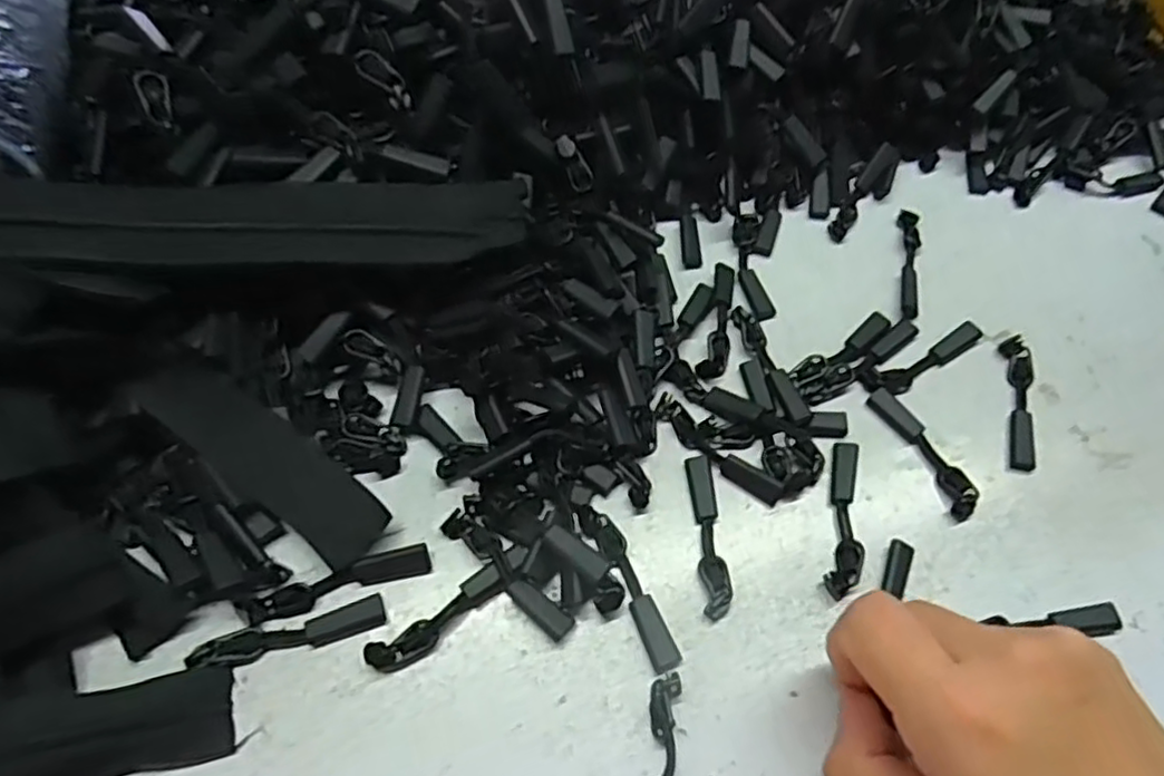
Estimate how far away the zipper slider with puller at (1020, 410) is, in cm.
28.4
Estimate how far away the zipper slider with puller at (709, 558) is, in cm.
25.2
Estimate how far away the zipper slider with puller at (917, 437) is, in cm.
27.2
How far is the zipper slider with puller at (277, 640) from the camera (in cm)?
22.7
